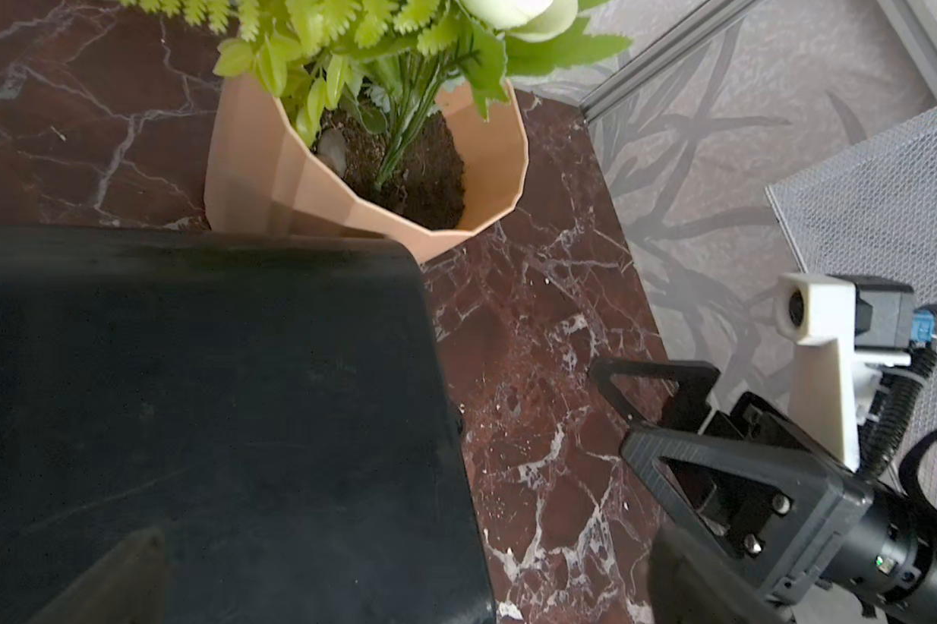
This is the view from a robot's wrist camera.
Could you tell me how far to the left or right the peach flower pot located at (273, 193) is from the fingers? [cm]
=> Estimate: 7.3 cm to the left.
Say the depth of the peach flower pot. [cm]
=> Estimated at 28.6 cm.
